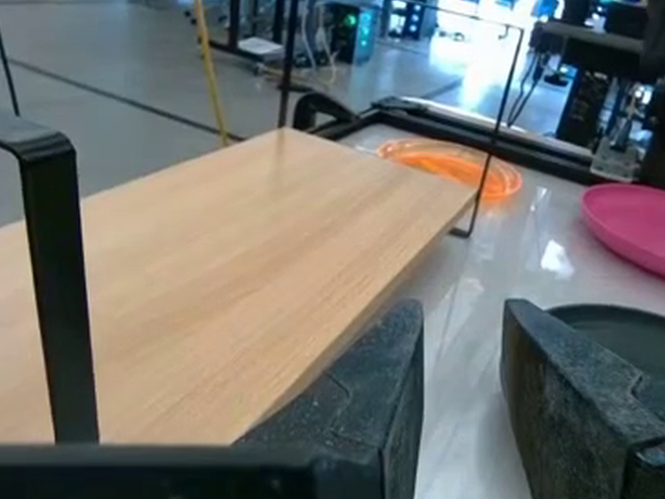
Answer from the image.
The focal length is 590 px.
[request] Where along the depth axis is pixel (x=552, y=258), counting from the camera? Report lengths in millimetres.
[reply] ~499 mm.
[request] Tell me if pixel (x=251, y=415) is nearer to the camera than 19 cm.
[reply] No.
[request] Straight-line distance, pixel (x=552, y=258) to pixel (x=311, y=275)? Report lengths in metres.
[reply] ~0.255 m.
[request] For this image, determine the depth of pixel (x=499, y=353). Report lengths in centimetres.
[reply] ~37.5 cm.
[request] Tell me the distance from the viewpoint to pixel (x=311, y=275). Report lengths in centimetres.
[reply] ~34.5 cm.
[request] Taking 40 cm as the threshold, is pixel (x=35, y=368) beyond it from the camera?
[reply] No.
